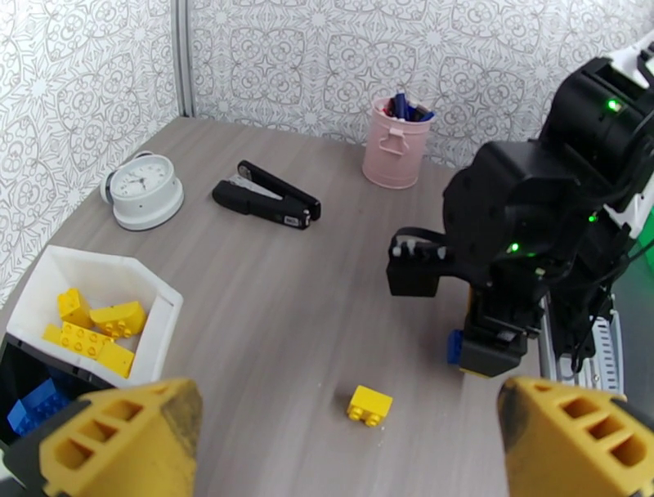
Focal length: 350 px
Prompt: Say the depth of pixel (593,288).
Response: approximately 0.328 metres

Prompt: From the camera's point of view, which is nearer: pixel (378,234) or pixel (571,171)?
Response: pixel (571,171)

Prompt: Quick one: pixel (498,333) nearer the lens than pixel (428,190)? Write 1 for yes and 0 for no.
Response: 1

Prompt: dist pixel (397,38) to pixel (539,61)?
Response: approximately 0.266 metres

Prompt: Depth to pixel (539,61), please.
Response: approximately 0.475 metres

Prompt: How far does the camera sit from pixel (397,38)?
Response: approximately 0.526 metres

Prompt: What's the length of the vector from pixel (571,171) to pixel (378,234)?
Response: approximately 0.294 metres

